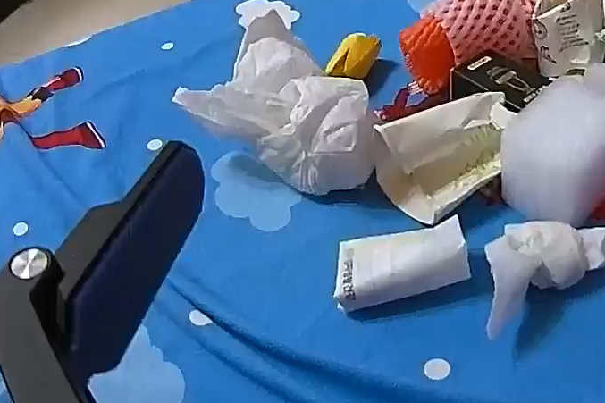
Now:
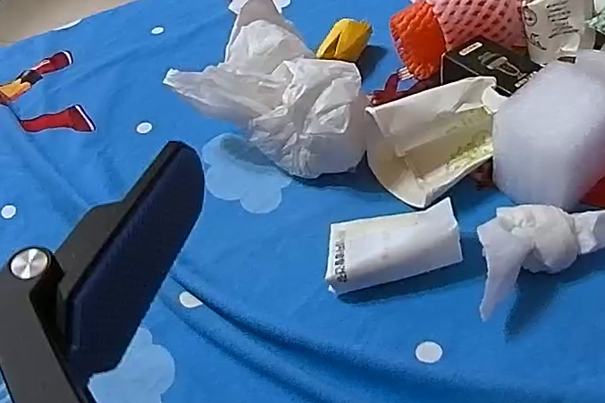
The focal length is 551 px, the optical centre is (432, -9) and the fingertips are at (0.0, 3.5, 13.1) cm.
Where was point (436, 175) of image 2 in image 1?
[445, 192]
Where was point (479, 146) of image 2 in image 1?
[487, 162]
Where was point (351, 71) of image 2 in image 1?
[359, 90]
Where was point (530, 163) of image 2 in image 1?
[538, 180]
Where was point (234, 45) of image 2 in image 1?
[242, 63]
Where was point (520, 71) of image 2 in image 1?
[529, 85]
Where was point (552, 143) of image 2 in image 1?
[560, 159]
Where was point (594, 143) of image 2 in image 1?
[603, 158]
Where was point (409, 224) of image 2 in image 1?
[417, 241]
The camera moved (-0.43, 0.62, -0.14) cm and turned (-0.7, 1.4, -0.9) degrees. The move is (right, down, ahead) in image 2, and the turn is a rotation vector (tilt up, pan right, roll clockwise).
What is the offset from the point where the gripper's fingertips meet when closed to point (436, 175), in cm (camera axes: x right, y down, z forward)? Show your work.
Match in image 1: (445, 192)
Lens distortion: small
Without the rotation = (445, 192) rotated by (0.7, -1.4, 0.9) degrees = (428, 184)
Disparity in y = 184 - 175 = 9 px, too small to triangulate
Depth by eye ≈ 31.6 cm
Right of the camera ≈ 0.2 cm
Down from the camera ≈ 11.0 cm
Offset = (right, down, depth) - fingertips = (0.2, 11.0, 31.6) - (0.0, 3.5, 13.1) = (0.2, 7.5, 18.5) cm
Would closing now pinch that exact spot? no
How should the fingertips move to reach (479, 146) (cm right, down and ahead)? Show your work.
Match in image 1: (487, 162)
Lens distortion: small
Without the rotation = (487, 162) rotated by (0.7, -1.4, 0.9) degrees = (471, 155)
Disparity in y = 155 - 146 = 9 px, too small to triangulate
Depth by eye ≈ 32.6 cm
Right of the camera ≈ 2.9 cm
Down from the camera ≈ 9.4 cm
Offset = (right, down, depth) - fingertips = (2.9, 9.4, 32.6) - (0.0, 3.5, 13.1) = (2.9, 5.9, 19.5) cm
Would closing now pinch that exact spot? no
